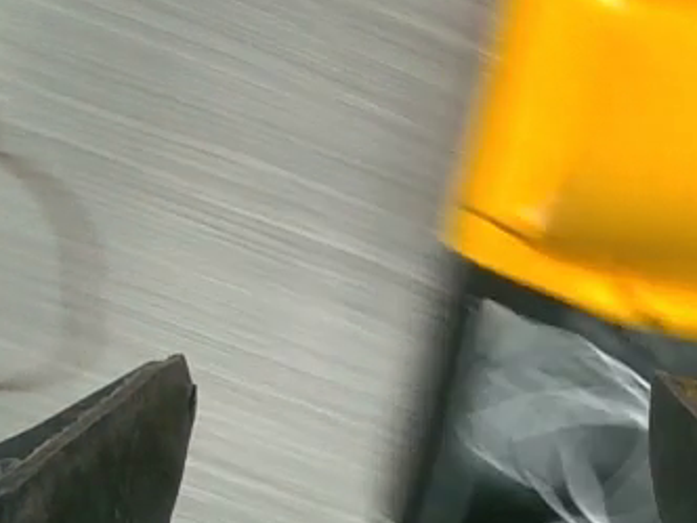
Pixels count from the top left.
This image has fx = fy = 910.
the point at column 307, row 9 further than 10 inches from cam yes
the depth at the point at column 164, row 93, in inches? 14.0 inches
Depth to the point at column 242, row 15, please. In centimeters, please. 34.9 centimeters
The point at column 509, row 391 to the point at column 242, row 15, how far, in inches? 6.8 inches
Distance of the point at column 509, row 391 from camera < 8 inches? no
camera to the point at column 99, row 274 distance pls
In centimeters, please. 36.6 centimeters
